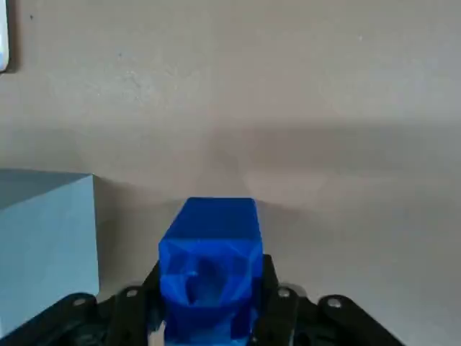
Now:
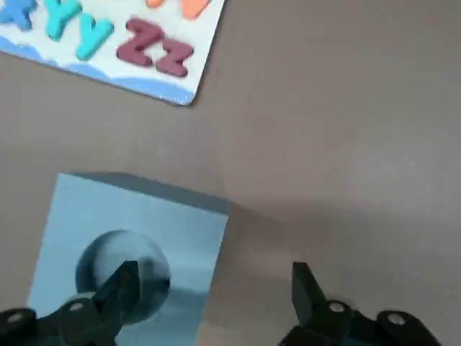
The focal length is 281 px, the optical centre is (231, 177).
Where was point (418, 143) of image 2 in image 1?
[306, 56]
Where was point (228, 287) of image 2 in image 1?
[118, 268]
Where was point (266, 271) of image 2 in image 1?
[154, 246]
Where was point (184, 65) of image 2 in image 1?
out of view
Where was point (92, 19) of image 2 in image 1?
out of view
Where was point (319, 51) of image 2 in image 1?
out of view
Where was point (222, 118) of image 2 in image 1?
[54, 80]
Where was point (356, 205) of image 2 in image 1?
[239, 153]
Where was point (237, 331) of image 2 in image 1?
hidden
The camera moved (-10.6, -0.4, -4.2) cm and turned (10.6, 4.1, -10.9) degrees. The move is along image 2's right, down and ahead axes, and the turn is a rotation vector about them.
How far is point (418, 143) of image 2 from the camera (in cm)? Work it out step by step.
Same point in image 1: (306, 56)
Lens distortion: small
Without the rotation = (306, 56) rotated by (-10.6, -4.1, 10.9) degrees = (297, 128)
Parallax in x = 297 − 418 = -121 px
Pixels from centre = 297 − 231 = 66 px
Depth = (focal length × move right − pixels from centre × move ahead) / parallax = (281 × (-10.6) − 66 × (-4.2)) / (-121) = (-2978.6 − (-277.2)) / (-121) = -2701.4 / (-121) = 22.3 cm
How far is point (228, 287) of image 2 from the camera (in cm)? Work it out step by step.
Same point in image 1: (118, 268)
Lens distortion: small
Without the rotation = (118, 268) rotated by (-10.6, -4.1, 10.9) degrees = (62, 305)
Parallax in x = 62 − 228 = -166 px
Pixels from centre = 62 − 231 = -169 px
Depth = (focal length × move right − pixels from centre × move ahead) / parallax = (281 × (-10.6) − (-169) × (-4.2)) / (-166) = (-2978.6 − 709.8) / (-166) = -3688.4 / (-166) = 22.2 cm
